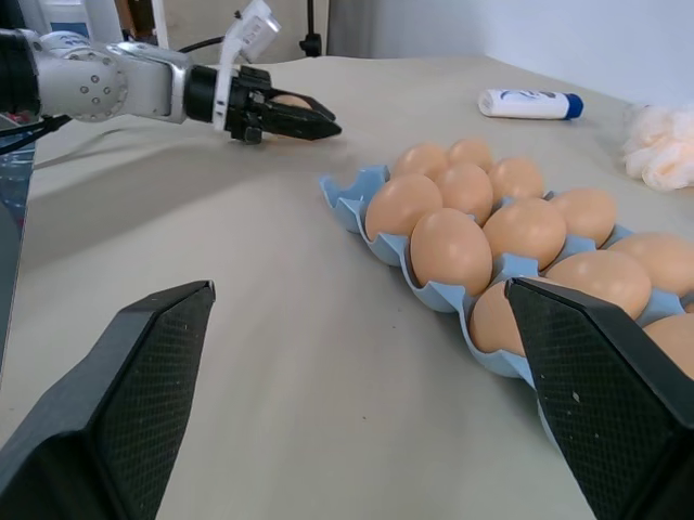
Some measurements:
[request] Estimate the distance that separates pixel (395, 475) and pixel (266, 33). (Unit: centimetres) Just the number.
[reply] 34.7
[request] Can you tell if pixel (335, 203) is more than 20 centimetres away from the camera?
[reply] Yes.
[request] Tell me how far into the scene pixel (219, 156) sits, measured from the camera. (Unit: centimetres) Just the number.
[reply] 40.4
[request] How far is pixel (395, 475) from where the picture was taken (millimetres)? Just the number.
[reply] 164
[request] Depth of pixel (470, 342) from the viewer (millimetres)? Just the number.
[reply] 198
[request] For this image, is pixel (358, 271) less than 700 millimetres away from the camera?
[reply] Yes.
